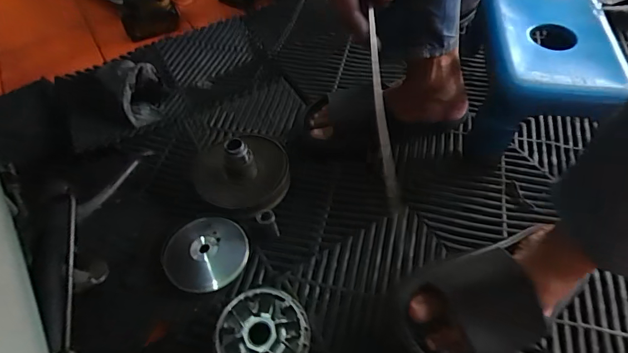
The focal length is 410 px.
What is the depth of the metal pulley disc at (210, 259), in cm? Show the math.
Opposite edges: (161, 255), (249, 255)
Real size ≈ 11.6 cm
Apparent size = 249 - 161 = 88 px
Depth = focal length · real size / apparent size = 410 · 11.6 / 88 = 54.0 cm
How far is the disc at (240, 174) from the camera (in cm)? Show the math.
Opposite edges: (190, 175), (290, 175)
Real size ≈ 14.7 cm
Apparent size = 290 - 190 = 100 px
Depth = focal length · real size / apparent size = 410 · 14.7 / 100 = 60.3 cm
